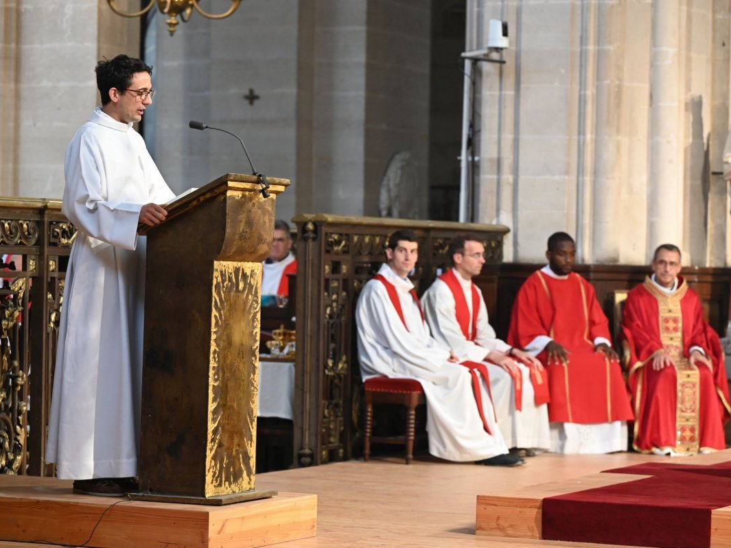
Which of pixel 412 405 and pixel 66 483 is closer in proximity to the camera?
pixel 66 483

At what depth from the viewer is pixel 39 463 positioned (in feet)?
25.1

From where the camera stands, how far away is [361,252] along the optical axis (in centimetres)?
973

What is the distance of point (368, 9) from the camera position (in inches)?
583

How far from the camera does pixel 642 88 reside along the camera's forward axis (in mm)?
11334

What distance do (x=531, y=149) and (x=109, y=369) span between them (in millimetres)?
6087

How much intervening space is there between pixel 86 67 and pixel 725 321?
5.19 m

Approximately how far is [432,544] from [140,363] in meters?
1.37

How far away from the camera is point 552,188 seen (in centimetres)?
1113

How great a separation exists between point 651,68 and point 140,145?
642cm

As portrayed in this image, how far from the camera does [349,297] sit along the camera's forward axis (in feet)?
31.7

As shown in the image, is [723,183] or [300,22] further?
[300,22]

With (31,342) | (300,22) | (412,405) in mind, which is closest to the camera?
(31,342)

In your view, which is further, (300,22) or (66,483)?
(300,22)

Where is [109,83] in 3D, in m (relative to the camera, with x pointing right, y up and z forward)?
(-0.93, 0.69, 5.61)

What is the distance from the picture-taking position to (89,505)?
18.0ft

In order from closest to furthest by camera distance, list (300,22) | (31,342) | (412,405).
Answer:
1. (31,342)
2. (412,405)
3. (300,22)

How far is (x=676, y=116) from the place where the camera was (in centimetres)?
1142

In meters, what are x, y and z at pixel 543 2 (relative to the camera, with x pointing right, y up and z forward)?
(1.28, 1.96, 11.13)

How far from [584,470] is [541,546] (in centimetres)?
291

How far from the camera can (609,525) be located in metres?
6.23

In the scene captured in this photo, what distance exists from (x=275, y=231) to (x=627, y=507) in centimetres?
600

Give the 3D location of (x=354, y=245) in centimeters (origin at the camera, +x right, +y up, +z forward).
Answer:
(-7, 18, 966)
